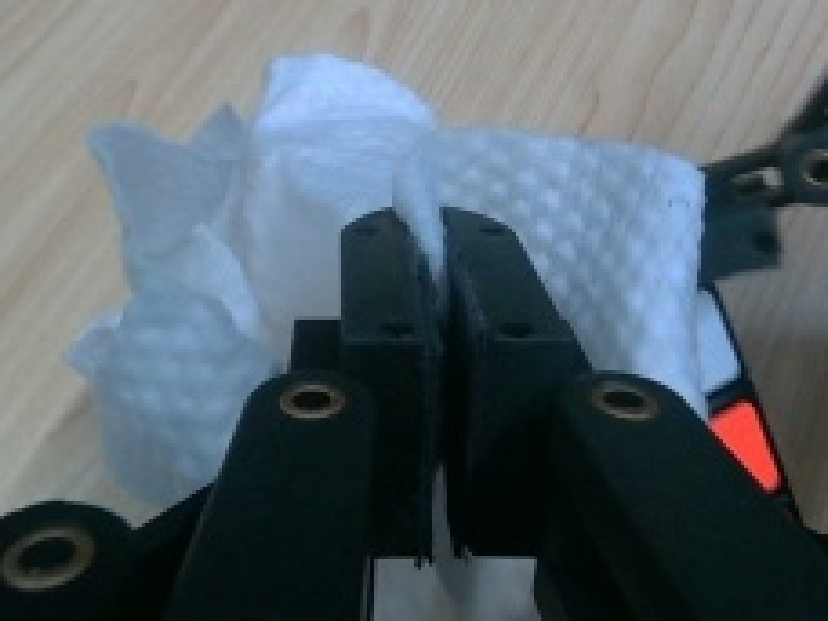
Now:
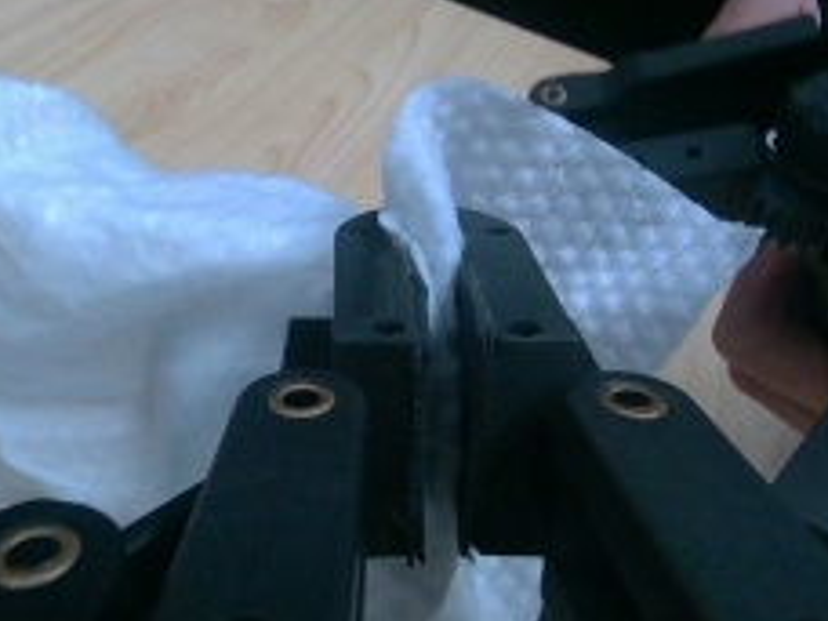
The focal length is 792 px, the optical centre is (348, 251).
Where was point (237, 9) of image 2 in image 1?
out of view
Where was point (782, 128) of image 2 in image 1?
moved
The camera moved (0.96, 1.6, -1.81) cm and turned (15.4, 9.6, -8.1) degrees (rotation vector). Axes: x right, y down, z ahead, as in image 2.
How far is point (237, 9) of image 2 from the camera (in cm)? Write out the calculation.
Match in image 1: out of view, so can't triangulate
Estimated depth ≈ 43.9 cm
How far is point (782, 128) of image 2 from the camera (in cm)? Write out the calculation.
Match in image 1: it moved, so can't triangulate
Estimated depth ≈ 14.6 cm
